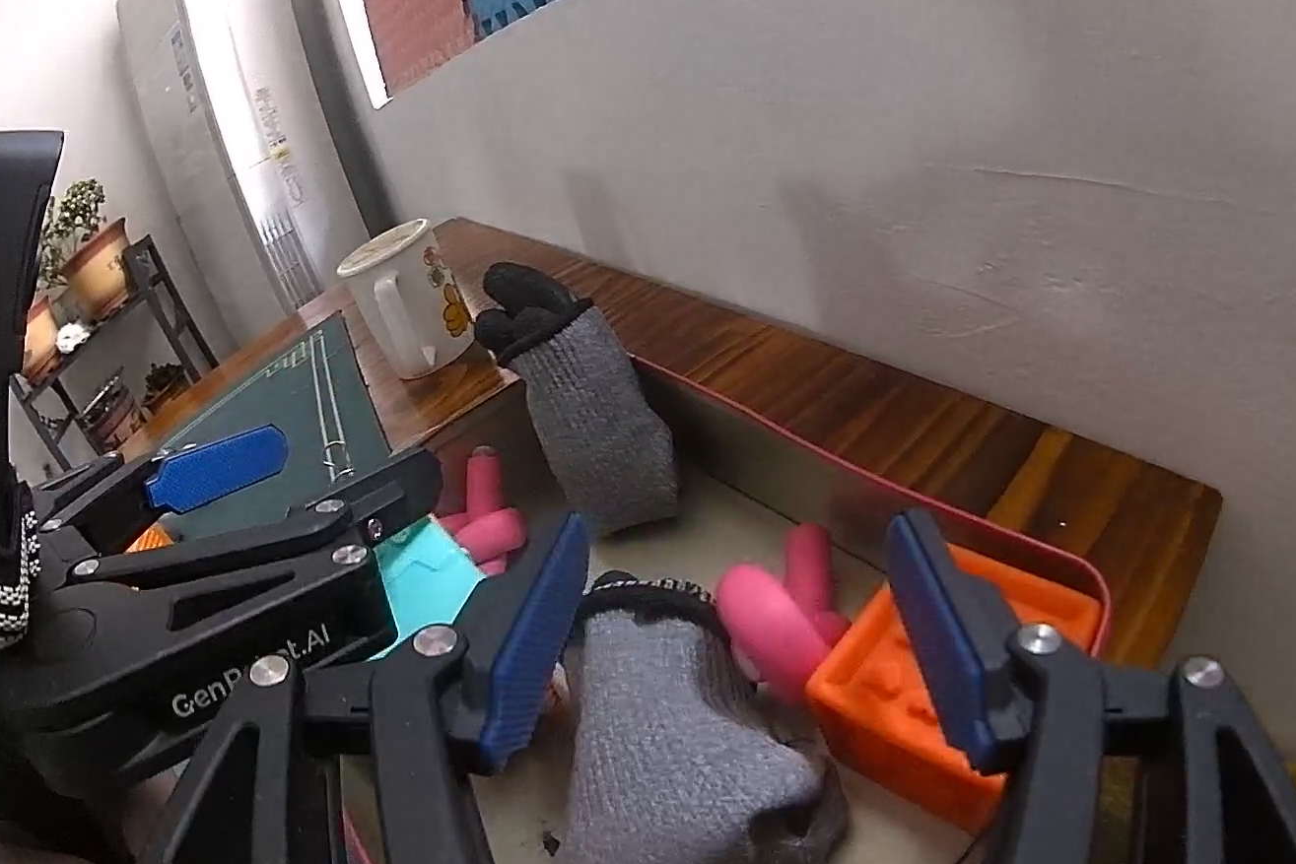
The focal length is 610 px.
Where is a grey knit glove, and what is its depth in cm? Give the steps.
Location: (608, 449)
Edge pixels: (504, 263), (650, 520)
Apparent size = sqrt((650 - 504)**2 + (520 - 263)**2) = 296 px
Physical size ~ 12.2 cm
Distance from the camera = focal length * physical size / apparent size = 610 * 12.2 / 296 = 25.1 cm
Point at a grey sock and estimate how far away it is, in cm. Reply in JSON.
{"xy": [696, 814], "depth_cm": 9.7}
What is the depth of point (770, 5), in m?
0.240
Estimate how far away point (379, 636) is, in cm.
9.5
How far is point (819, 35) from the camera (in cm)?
23.0
